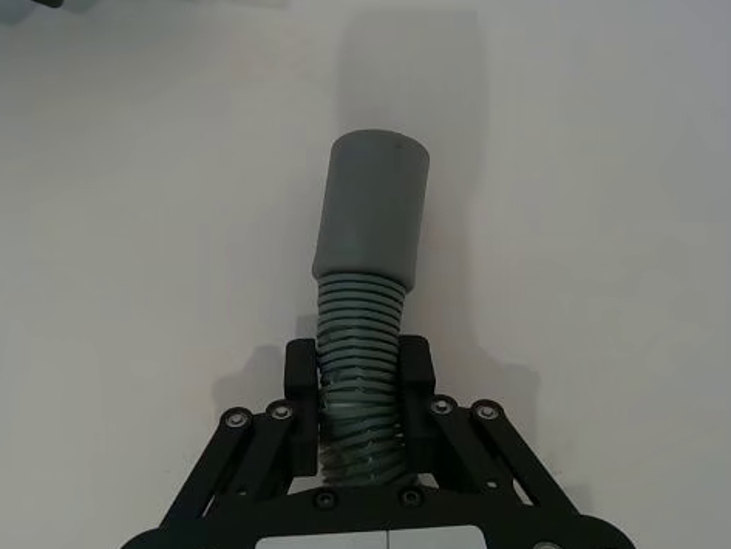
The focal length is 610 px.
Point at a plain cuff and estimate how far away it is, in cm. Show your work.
Location: (376, 211)
Edge pixels: (364, 272), (381, 131)
Apparent size = √((381 − 364)² + (272 − 131)²) = 142 px
True size ≈ 4.0 cm
Distance = focal length × true size / apparent size = 610 × 4.0 / 142 = 17.2 cm
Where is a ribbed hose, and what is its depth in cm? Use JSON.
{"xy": [360, 331], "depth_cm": 16.0}
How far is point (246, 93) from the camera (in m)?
0.173
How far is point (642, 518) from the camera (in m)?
0.150
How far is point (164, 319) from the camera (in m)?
0.166
